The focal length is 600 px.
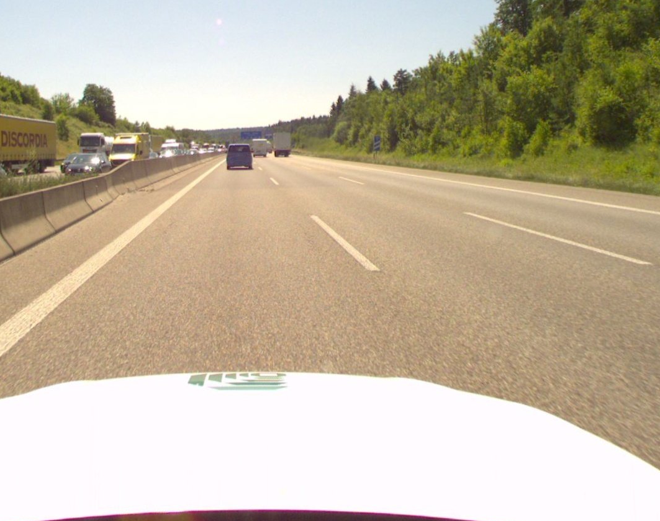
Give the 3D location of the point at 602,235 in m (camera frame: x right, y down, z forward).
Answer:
(4.25, -0.50, 10.67)

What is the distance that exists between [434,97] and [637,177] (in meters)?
37.5

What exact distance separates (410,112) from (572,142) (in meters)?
27.4

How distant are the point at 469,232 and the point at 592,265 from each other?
291 cm

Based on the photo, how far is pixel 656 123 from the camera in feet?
94.3

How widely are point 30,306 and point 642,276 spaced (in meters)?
6.62

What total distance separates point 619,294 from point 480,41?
56241 millimetres

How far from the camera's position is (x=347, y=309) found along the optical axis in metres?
5.85

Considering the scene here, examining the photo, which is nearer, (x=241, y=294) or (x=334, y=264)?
(x=241, y=294)

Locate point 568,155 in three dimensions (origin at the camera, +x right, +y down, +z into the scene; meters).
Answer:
(11.46, -5.34, 31.77)

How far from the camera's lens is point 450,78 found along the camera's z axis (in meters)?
61.8

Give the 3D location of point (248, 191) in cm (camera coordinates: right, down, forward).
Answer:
(-281, -226, 1997)

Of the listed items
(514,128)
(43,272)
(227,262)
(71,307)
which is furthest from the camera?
(514,128)

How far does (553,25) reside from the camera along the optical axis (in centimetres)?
4704

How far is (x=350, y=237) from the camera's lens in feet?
33.8

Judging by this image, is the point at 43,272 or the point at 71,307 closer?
the point at 71,307

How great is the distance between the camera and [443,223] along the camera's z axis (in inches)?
475

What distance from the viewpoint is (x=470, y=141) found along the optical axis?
1722 inches

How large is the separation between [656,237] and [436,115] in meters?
43.2

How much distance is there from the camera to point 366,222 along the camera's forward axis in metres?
12.3

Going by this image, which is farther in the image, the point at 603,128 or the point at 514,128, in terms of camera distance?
the point at 514,128

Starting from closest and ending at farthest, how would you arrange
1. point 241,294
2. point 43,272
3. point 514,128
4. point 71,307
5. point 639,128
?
point 71,307 → point 241,294 → point 43,272 → point 639,128 → point 514,128

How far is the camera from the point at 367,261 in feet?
26.7
